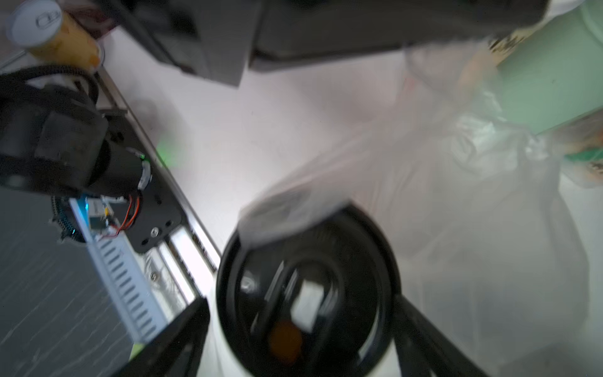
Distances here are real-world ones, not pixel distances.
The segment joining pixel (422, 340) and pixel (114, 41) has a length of 0.53 m.
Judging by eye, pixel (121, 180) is 0.25 m from the camera.
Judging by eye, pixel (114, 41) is 0.36 m from the camera.
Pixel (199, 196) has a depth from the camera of 0.29 m.
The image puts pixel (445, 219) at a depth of 0.27 m.
